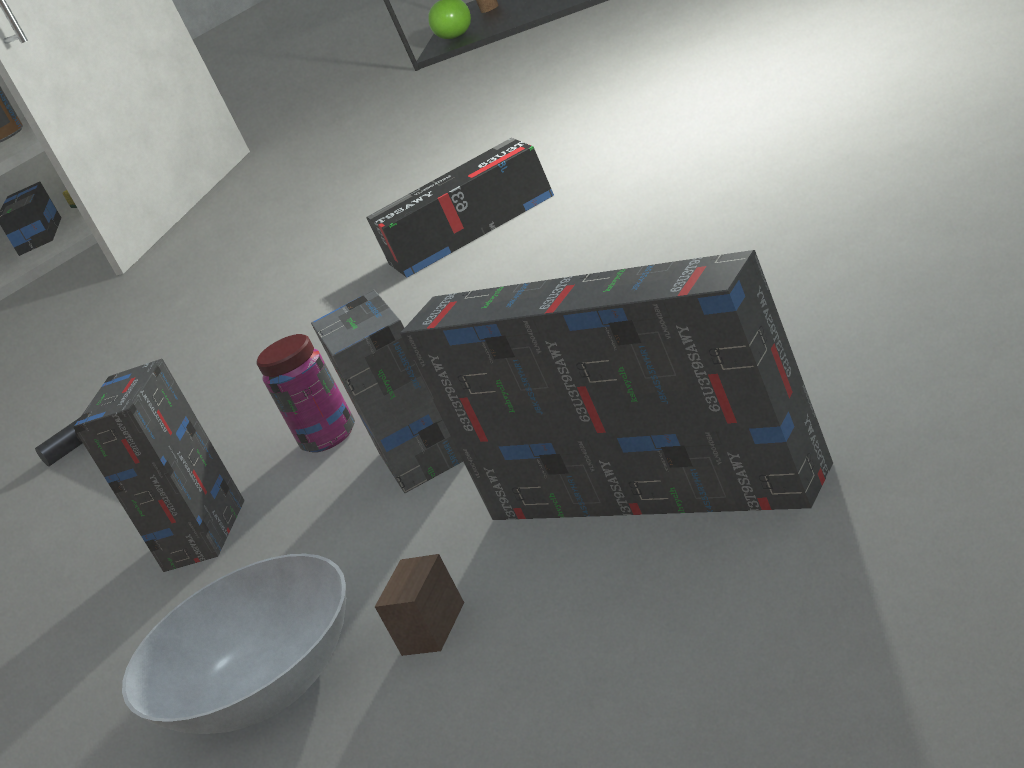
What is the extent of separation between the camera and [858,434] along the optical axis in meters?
1.17

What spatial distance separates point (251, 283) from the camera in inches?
80.88

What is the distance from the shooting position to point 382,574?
4.182ft

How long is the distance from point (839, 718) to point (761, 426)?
24.0 cm

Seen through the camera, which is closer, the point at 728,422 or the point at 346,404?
the point at 728,422

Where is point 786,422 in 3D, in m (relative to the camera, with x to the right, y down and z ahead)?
(0.194, 0.027, 1.090)

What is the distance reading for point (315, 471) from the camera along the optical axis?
1.49 meters

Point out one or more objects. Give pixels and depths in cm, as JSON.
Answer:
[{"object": "box", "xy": [624, 392], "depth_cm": 112.9}]

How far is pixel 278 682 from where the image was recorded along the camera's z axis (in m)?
1.10

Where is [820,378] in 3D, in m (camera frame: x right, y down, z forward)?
(0.253, -0.005, 1.263)

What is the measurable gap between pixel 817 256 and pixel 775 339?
0.39m

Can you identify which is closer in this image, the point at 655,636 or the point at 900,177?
the point at 655,636

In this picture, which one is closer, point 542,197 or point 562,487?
point 562,487

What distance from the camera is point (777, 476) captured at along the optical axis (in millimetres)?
1110

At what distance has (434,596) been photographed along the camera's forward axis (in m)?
1.15

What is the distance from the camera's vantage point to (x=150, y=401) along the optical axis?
1.38 metres

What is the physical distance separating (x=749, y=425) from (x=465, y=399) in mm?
236

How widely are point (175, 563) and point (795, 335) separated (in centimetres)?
60.4
